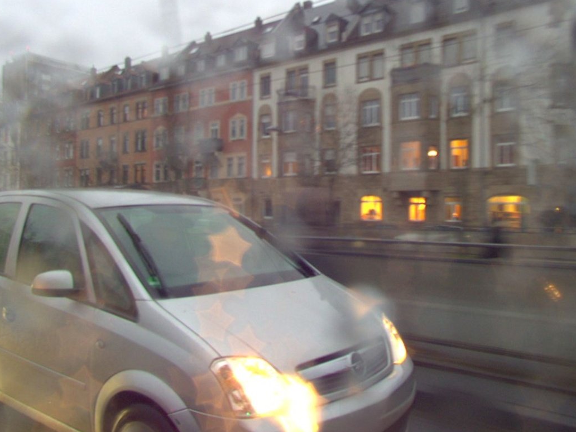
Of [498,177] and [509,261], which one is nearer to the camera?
[509,261]

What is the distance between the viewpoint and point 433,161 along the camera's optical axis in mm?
38997

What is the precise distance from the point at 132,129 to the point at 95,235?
2374 inches

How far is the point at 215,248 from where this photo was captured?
4.21m

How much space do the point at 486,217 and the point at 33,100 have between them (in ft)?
97.7

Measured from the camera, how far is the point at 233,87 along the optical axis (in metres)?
52.4

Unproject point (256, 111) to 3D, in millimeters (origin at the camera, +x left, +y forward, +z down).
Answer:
(2864, 49838, -9153)

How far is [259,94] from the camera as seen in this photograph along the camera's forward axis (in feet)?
163

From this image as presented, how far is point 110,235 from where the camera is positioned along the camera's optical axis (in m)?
4.49

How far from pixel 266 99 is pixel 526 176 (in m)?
23.2

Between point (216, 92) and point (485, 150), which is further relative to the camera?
point (216, 92)

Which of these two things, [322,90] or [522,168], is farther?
[322,90]

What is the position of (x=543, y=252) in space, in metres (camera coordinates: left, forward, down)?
(-7.17, 16.03, 0.98)

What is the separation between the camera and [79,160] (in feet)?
226

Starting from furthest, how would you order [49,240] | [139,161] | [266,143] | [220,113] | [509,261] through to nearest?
[139,161]
[220,113]
[266,143]
[509,261]
[49,240]

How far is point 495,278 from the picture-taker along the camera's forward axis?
1378 centimetres

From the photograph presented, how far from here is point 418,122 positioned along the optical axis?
38.9 metres

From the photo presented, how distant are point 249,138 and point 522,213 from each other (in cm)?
2336

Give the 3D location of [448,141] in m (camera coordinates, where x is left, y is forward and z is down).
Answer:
(-11.04, 38.68, -5.01)

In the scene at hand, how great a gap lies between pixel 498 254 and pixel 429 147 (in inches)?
959

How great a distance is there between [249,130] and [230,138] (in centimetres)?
263

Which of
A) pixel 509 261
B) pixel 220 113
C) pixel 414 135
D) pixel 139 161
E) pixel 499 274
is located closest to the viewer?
pixel 499 274

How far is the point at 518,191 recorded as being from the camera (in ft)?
117
